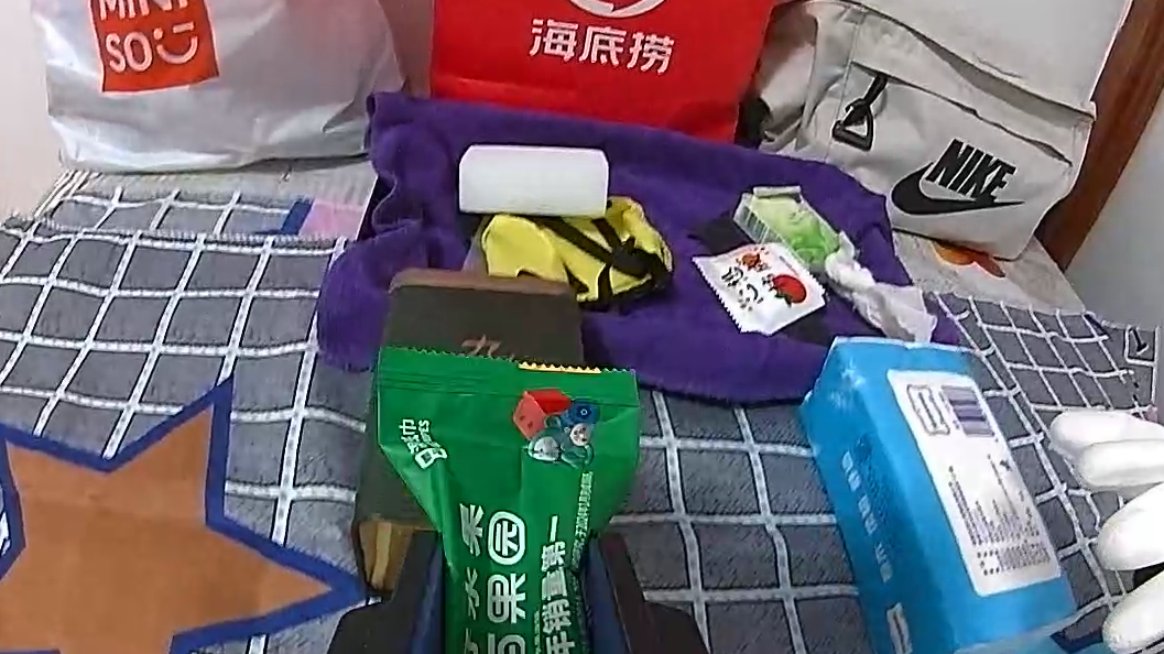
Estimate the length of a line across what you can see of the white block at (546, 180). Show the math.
Physical size ≈ 8.1 cm
Endpoints: (457, 178), (607, 183)
Size in the image = √((607 − 457)² + (183 − 178)²) = 150 px
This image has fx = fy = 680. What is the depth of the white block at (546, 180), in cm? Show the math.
Depth = focal length × physical size / size in the image = 680 × 8.1 / 150 = 36.7 cm
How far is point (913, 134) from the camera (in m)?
0.43
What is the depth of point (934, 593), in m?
0.21
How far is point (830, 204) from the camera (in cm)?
43.7
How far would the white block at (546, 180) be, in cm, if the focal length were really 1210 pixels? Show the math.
Depth = focal length × physical size / size in the image = 1210 × 8.1 / 150 = 65.3 cm
